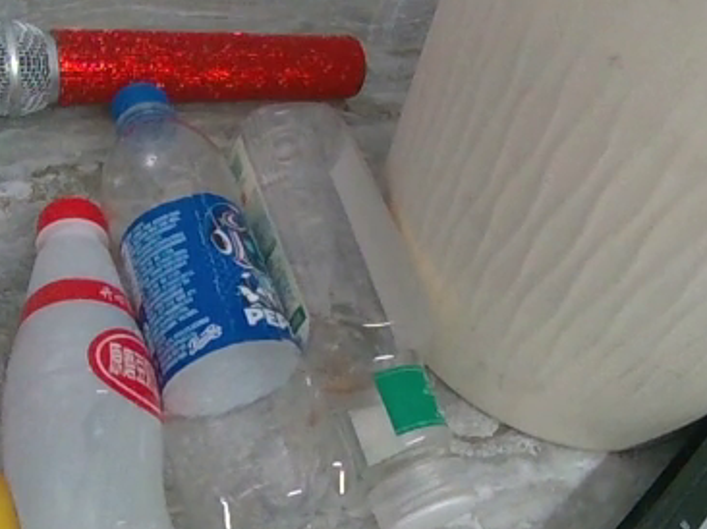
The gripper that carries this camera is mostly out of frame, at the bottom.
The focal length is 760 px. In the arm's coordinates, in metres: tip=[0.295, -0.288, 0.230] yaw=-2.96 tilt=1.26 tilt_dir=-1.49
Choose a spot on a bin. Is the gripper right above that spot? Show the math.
Bin: at (661, 149)
Going straight down, the gripper lands: below the picture
Offset right in the picture ≈ 0.094 m
Offset up in the picture ≈ 0.131 m
Picture right, in the arm's axes = (cos(yaw), sin(yaw)) = (cos(-2.96), sin(-2.96)) = (-0.984, -0.181)
Picture up, in the arm's axes = (-sin(yaw), cos(yaw)) = (0.181, -0.984)
Move = offset right × picture right + offset up × picture up = 0.094 × (-0.984, -0.181) + 0.131 × (0.181, -0.984) = (-0.069, -0.146) m
Target = tip + move = (0.295, -0.288) + (-0.069, -0.146) = (0.226, -0.434) m
Length of the move = √((-0.069)² + (-0.146)²) = 0.161 m
Lined up (within 0.02 m)? 0.161 ≥ 0.02, so no
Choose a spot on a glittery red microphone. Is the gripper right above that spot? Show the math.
Glittery red microphone: at (178, 66)
Going straight down, the gripper lands: below the picture
Offset right in the picture ≈ -0.062 m
Offset up in the picture ≈ 0.322 m
Picture right, in the arm's axes = (cos(yaw), sin(yaw)) = (cos(-2.96), sin(-2.96)) = (-0.984, -0.181)
Picture up, in the arm's axes = (-sin(yaw), cos(yaw)) = (0.181, -0.984)
Move = offset right × picture right + offset up × picture up = -0.062 × (-0.984, -0.181) + 0.322 × (0.181, -0.984) = (0.119, -0.306) m
Target = tip + move = (0.295, -0.288) + (0.119, -0.306) = (0.414, -0.594) m
Length of the move = √(0.119² + (-0.306)²) = 0.328 m
Lined up (within 0.02 m)? 0.328 ≥ 0.02, so no
